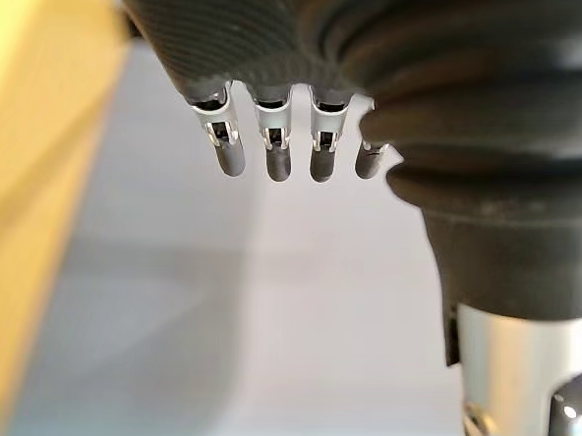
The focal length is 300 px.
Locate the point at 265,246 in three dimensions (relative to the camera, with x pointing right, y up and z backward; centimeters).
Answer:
(-5.6, -6.6, -67.6)

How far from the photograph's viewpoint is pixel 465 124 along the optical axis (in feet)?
0.17

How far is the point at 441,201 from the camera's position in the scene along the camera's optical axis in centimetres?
6.0

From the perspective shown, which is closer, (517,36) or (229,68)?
(517,36)

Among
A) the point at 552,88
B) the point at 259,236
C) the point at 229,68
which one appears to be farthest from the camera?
the point at 259,236

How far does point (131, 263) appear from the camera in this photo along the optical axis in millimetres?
608

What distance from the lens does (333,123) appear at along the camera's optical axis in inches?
6.38

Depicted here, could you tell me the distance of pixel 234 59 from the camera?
0.244 ft

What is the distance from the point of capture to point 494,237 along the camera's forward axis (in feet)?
0.18

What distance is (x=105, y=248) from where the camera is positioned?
605 mm

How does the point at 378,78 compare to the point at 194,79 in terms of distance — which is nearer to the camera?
the point at 378,78

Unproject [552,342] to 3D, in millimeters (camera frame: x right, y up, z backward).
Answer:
(47, -22, -50)

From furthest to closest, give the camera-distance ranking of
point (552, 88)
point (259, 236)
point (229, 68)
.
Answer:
point (259, 236)
point (229, 68)
point (552, 88)

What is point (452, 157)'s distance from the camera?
0.06 m

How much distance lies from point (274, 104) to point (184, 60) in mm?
70

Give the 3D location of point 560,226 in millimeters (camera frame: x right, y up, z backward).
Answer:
(47, -1, -49)

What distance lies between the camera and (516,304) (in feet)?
0.17

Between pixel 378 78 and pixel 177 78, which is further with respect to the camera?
pixel 177 78

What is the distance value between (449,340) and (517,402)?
0.043ft

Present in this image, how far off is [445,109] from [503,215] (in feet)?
0.07

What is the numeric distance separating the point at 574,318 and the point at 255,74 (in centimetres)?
8.9
